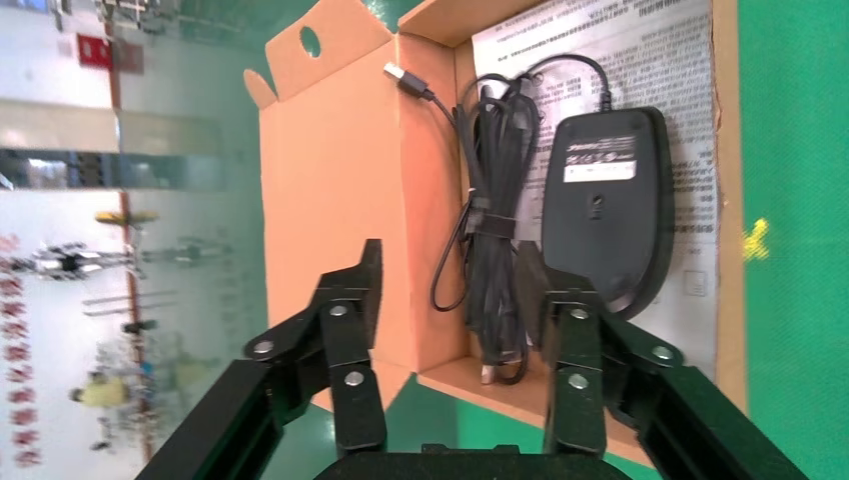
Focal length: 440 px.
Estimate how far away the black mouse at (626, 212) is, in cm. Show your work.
Physical size ≈ 5.6 cm
Edge pixels: (543, 209), (673, 214)
Size in pixels = sqrt((673 - 543)^2 + (214 - 209)^2) = 130 px
Distance from the camera = focal length * physical size / size in pixels = 440 * 5.6 / 130 = 19.0 cm
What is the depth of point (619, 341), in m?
0.109
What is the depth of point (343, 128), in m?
0.303
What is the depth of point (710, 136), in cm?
18.0
